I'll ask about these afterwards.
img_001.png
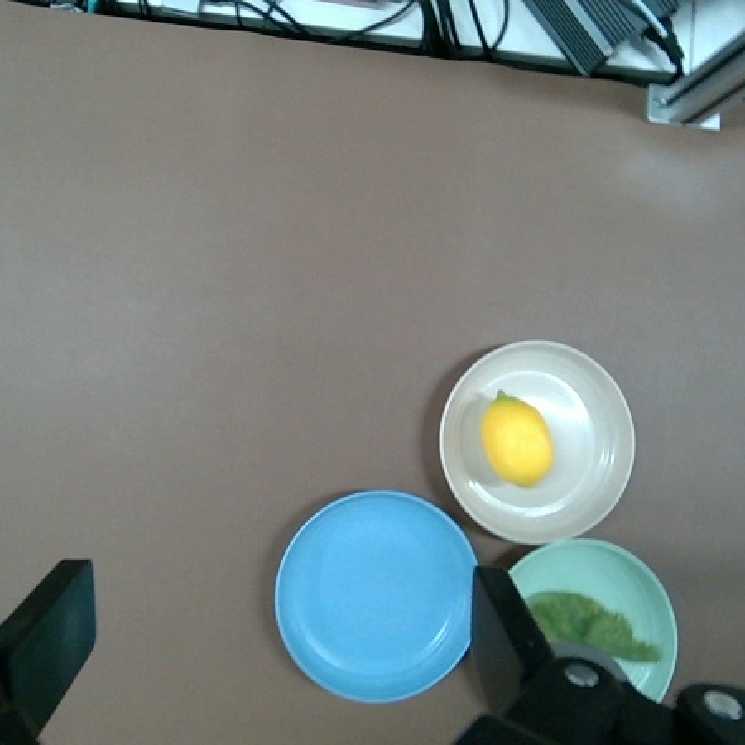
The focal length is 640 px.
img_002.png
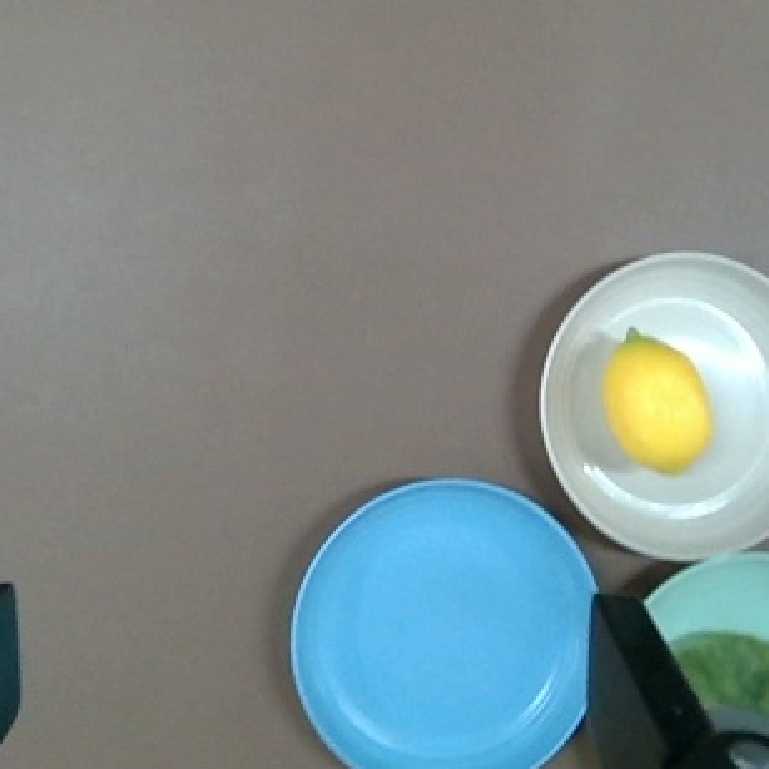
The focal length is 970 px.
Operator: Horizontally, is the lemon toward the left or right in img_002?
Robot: right
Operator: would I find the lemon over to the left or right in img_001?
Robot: right
